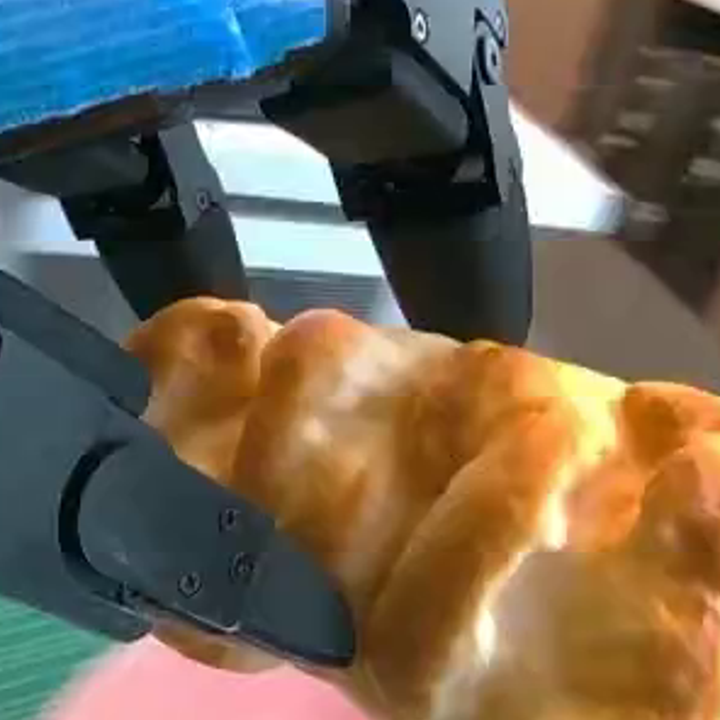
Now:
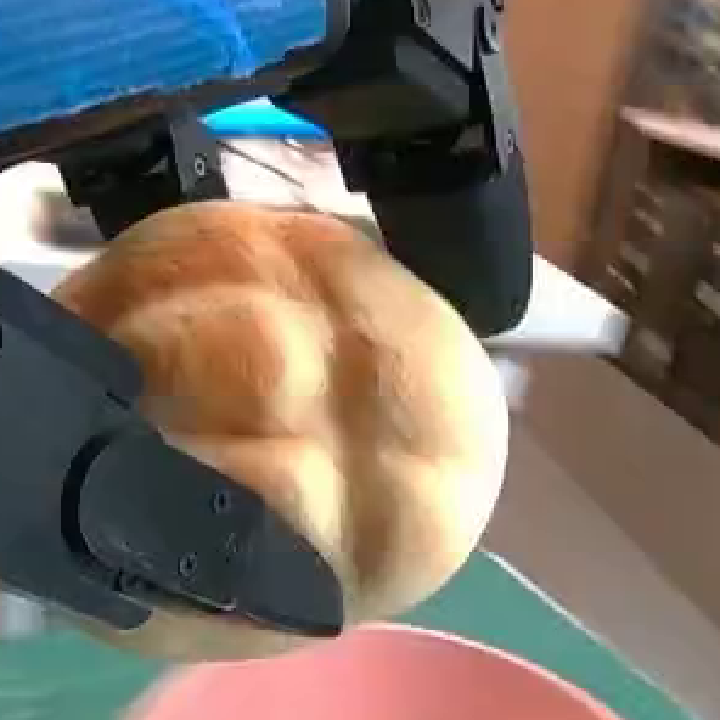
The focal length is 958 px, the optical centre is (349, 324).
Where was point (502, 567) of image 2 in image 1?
hidden
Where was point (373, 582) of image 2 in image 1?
moved
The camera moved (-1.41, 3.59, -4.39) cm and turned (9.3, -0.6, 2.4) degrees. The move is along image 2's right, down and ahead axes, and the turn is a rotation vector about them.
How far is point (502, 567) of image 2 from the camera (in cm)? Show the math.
In image 1: hidden, so can't triangulate
Depth by eye ≈ 63.7 cm
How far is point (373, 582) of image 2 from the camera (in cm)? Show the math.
In image 1: it moved, so can't triangulate
Depth by eye ≈ 14.7 cm
